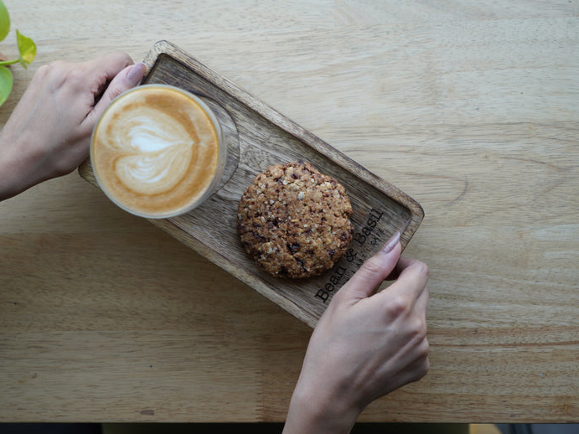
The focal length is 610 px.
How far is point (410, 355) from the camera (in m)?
0.398
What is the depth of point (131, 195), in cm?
39.4
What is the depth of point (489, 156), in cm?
46.5
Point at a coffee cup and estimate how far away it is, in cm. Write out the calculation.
Location: (157, 151)
Edges: (92, 136), (224, 166)
Apparent size = sqrt((224 - 92)**2 + (166 - 136)**2) = 135 px
True size ~ 8.8 cm
Distance = focal length * true size / apparent size = 610 * 8.8 / 135 = 39.8 cm
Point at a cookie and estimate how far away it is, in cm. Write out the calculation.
Location: (295, 220)
Edges: (254, 179), (334, 262)
Apparent size = sqrt((334 - 254)**2 + (262 - 179)**2) = 115 px
True size ~ 8.1 cm
Distance = focal length * true size / apparent size = 610 * 8.1 / 115 = 43.0 cm
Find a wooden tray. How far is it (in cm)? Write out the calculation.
Location: (255, 159)
Edges: (144, 61), (358, 265)
Apparent size = sqrt((358 - 144)**2 + (265 - 61)**2) = 296 px
True size ~ 21.3 cm
Distance = focal length * true size / apparent size = 610 * 21.3 / 296 = 43.9 cm
